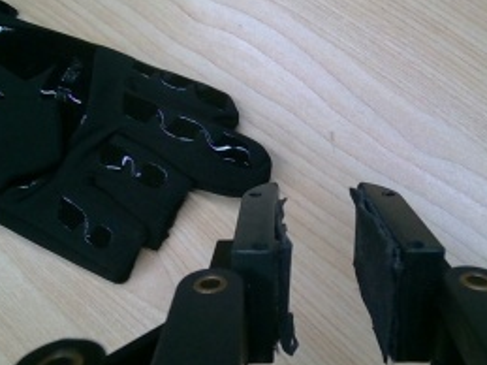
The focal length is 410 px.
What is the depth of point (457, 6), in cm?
20.6
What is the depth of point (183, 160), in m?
0.183
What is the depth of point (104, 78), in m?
0.195
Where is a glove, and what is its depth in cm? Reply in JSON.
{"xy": [62, 138], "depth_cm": 18.5}
